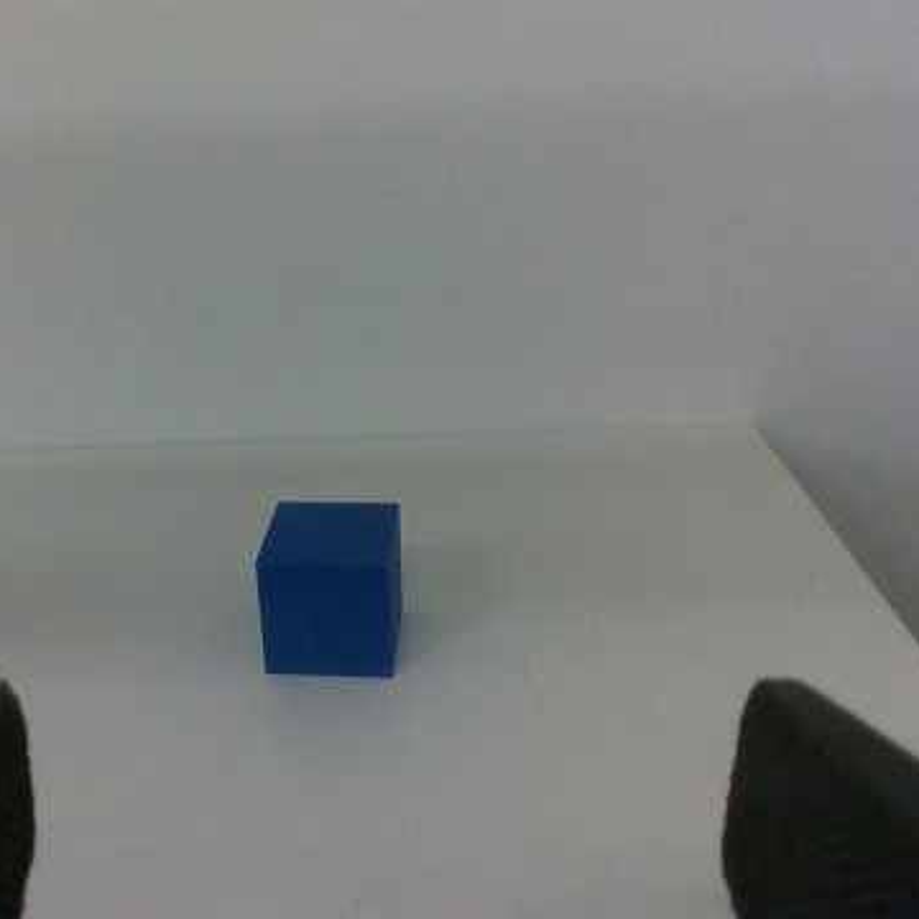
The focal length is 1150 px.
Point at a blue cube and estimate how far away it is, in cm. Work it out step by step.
Pixel: (328, 560)
Edges: (328, 504), (328, 675)
Size in the image = 675 − 504 = 171 px
Actual size ≈ 6.7 cm
Distance = focal length × actual size ÷ size in the image = 1150 × 6.7 ÷ 171 = 45.1 cm
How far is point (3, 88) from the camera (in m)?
0.58
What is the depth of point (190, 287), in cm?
62.4
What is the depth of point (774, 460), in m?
0.60
